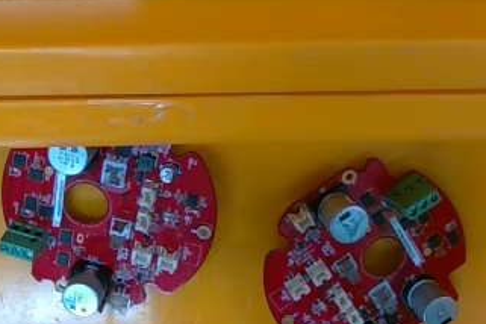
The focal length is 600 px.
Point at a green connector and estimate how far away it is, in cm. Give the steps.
Pixel: (415, 196)
Edges: (395, 210), (430, 183)
Span in pixels = sqrt((430 - 395)^2 + (210 - 183)^2) = 44 px
Physical span ≈ 1.8 cm
Distance from the camera = focal length * physical span / span in pixels = 600 * 1.8 / 44 = 24.5 cm
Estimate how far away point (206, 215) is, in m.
0.241
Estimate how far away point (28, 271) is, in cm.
26.5
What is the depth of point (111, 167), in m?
0.239
